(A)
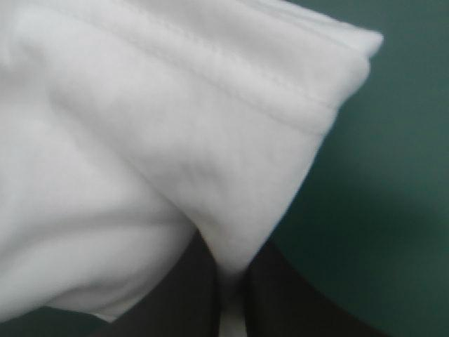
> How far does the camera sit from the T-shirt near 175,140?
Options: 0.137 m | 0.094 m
0.094 m
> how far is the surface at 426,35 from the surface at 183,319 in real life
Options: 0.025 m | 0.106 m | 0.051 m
0.106 m
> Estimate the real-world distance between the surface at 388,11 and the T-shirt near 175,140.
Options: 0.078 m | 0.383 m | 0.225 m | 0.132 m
0.078 m
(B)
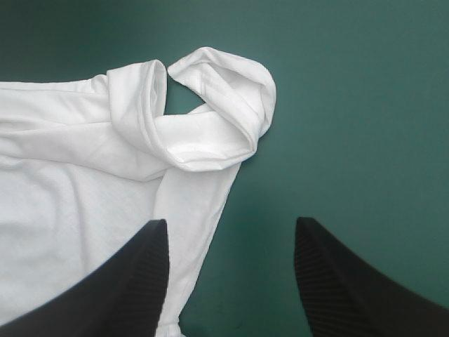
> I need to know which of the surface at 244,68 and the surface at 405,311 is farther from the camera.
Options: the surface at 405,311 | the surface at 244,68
the surface at 244,68
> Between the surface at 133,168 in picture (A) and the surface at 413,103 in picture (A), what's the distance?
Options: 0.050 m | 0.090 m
0.090 m
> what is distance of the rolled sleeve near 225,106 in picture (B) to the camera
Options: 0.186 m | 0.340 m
0.340 m
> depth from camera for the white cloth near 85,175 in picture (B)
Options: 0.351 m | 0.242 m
0.351 m
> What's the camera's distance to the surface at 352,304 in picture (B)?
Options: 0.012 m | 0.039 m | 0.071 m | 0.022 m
0.071 m
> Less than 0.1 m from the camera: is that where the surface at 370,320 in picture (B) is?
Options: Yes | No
Yes
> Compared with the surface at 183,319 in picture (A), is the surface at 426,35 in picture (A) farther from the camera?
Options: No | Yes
Yes
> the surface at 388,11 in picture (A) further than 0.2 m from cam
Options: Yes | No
No
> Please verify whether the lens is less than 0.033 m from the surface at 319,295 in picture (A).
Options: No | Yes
No
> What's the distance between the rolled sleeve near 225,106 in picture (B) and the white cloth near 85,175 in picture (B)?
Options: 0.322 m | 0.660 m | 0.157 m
0.157 m
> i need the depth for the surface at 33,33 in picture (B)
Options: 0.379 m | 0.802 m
0.379 m
